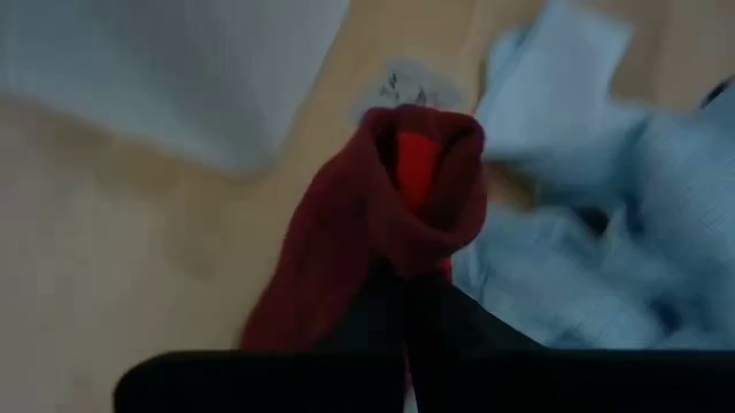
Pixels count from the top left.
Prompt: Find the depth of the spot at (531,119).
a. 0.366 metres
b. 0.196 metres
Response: b

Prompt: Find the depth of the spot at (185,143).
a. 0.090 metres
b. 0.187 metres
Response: b

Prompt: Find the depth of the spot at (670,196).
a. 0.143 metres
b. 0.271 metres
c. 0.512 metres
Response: a

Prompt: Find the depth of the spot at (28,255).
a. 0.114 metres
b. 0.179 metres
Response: b

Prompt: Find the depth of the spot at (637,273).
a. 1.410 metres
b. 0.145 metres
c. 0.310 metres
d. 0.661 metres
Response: b

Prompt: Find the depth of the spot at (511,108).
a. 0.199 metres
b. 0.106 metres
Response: a

